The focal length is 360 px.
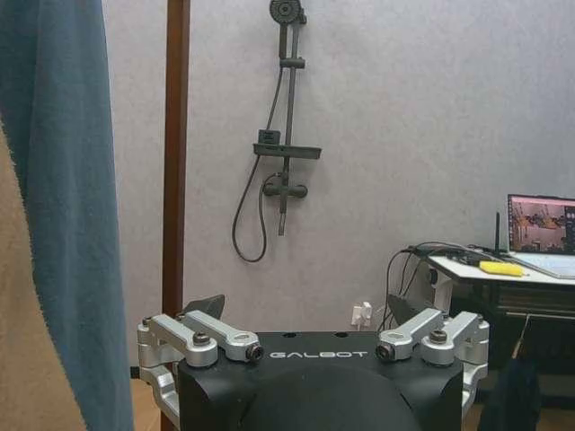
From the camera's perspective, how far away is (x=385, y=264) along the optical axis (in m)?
1.595

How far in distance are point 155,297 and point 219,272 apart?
0.317 meters

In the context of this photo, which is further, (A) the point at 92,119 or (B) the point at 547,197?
(B) the point at 547,197

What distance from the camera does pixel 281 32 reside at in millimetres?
1370

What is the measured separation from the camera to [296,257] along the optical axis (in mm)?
1595

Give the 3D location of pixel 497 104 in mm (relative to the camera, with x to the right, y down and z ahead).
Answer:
(895, -499, 1508)

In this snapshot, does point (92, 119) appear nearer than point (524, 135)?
Yes

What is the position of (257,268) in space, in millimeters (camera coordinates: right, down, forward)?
(-145, 221, 1604)

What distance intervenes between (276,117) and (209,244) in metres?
0.636

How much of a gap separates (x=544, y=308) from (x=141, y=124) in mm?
1678

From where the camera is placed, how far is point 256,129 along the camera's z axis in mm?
1532

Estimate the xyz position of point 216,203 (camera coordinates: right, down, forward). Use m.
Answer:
(-0.326, -0.075, 1.571)

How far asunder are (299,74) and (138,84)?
697 millimetres

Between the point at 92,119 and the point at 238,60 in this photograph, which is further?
the point at 238,60

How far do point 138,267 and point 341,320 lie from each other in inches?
37.90

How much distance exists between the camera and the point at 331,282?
1.607 m

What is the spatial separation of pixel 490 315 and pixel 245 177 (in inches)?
42.79

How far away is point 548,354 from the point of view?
3.781ft

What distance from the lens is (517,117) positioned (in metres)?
1.513

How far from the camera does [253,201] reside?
156.5 cm

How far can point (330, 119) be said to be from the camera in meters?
1.525
